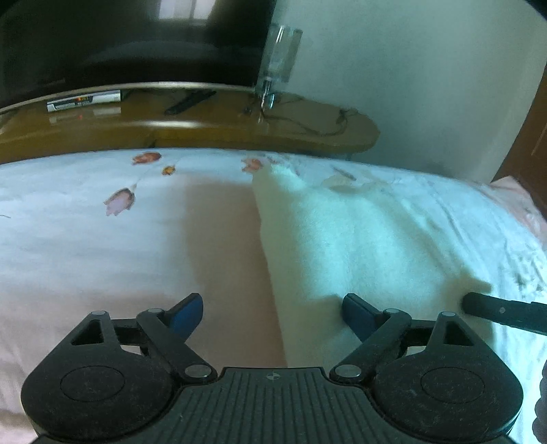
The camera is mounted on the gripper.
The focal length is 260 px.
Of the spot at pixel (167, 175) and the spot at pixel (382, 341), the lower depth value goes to the spot at pixel (382, 341).
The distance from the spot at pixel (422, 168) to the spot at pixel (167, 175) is 1.369m.
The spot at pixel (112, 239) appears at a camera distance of 0.157m.
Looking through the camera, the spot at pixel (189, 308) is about 0.116m away.
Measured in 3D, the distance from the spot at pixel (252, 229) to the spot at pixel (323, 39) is 0.892m.
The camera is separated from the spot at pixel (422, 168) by 1.201m.
